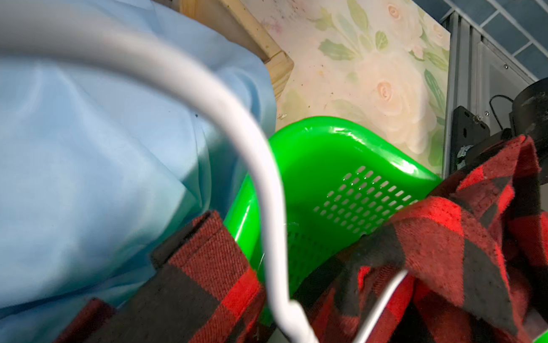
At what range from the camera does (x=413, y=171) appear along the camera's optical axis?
0.627 ft

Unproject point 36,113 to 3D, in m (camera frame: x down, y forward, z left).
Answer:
(-0.019, 0.128, 0.089)

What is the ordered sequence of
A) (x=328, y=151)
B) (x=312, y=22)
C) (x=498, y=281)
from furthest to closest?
(x=312, y=22) > (x=328, y=151) > (x=498, y=281)

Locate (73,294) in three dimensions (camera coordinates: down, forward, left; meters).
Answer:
(0.049, 0.129, 0.083)

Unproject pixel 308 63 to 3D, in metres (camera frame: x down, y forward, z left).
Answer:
(-0.111, 0.329, -0.041)

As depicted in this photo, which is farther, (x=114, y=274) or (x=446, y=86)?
(x=446, y=86)

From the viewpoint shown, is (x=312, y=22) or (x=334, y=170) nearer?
(x=334, y=170)

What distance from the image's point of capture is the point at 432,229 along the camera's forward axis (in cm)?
11.8

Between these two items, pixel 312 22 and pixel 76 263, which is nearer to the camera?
pixel 76 263

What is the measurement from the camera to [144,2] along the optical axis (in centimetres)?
23.0

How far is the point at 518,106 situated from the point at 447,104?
0.121 metres

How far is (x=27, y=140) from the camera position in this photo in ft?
0.399

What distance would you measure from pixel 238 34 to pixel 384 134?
193 mm

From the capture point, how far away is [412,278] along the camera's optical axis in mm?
122

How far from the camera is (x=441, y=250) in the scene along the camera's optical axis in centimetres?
11.4

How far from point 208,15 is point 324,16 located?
17.5cm

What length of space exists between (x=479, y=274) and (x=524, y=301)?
57 mm

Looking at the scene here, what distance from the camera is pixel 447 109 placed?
1.303 ft

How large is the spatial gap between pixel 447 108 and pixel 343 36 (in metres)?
0.185

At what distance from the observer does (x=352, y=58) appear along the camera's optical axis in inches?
14.24

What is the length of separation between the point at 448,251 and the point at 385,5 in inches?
16.58

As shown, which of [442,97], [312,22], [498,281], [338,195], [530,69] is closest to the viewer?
[498,281]

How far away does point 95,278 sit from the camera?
133 mm
